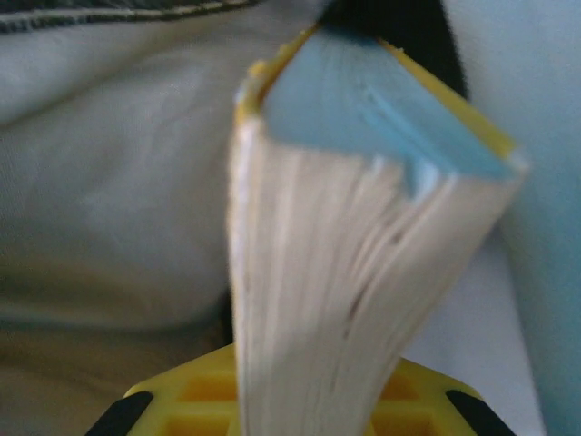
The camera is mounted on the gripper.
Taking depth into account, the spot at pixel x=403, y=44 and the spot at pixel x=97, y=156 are 0.096 m apart.
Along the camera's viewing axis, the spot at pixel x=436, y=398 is 0.060 m out.
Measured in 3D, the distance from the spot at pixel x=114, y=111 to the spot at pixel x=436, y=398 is 0.112 m.
